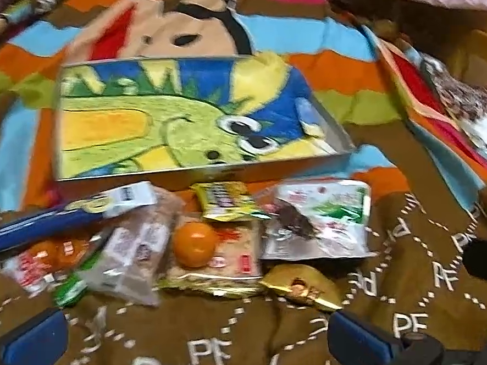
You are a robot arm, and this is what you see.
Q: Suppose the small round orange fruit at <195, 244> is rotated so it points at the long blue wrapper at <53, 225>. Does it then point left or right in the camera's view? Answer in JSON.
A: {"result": "left"}
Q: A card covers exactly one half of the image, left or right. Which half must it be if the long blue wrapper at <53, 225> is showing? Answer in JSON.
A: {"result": "right"}
